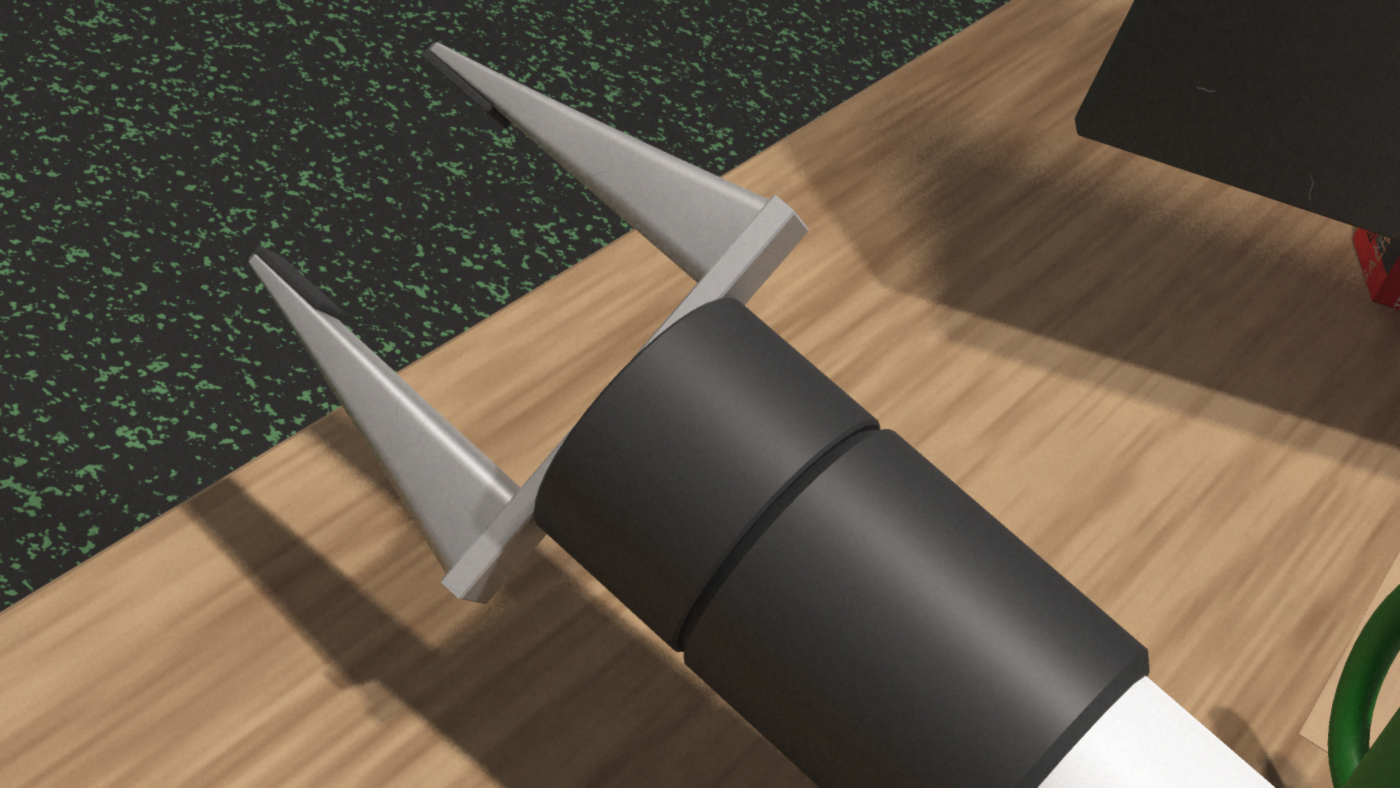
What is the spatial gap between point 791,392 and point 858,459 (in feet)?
0.064

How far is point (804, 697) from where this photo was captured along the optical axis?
0.485 metres

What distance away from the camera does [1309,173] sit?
0.683m

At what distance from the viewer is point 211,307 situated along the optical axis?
6.722ft

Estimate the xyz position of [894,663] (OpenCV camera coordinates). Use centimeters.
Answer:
(3.6, 5.0, 47.7)

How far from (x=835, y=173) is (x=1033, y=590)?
331 millimetres

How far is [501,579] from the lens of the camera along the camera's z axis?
0.533 metres

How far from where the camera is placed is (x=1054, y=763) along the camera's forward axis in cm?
47.1

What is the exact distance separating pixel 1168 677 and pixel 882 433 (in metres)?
0.185

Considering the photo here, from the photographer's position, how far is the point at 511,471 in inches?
24.79

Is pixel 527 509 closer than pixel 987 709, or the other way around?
pixel 987 709

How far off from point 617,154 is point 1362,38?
0.234m

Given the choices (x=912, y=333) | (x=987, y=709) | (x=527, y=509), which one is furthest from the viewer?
(x=912, y=333)

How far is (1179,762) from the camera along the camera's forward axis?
1.561 ft

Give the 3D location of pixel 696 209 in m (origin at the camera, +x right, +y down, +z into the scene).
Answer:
(-0.001, -0.038, 0.522)

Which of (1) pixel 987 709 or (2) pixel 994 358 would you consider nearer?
(1) pixel 987 709

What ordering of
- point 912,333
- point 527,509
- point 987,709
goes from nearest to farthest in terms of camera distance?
point 987,709 < point 527,509 < point 912,333

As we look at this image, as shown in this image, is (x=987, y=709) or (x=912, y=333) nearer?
(x=987, y=709)

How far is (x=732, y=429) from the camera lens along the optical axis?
49.2 cm

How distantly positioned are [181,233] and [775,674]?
1695 mm

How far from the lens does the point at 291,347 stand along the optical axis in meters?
2.044

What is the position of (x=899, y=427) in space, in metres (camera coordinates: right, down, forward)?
(0.055, 0.009, 0.702)

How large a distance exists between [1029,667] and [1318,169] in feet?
0.844
